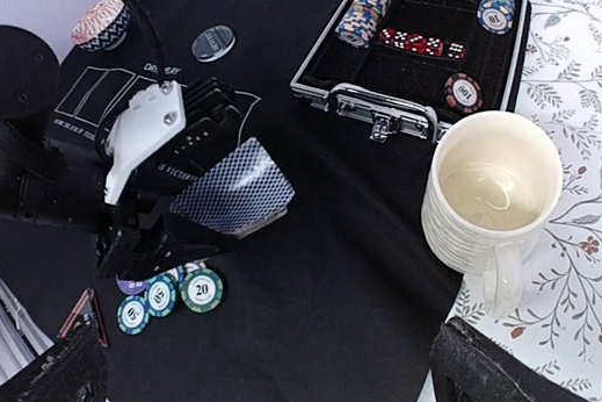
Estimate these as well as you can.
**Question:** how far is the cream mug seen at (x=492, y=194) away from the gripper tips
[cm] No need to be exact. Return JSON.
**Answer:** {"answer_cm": 27}

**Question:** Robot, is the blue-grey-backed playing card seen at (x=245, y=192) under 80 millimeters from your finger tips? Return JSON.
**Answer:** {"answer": false}

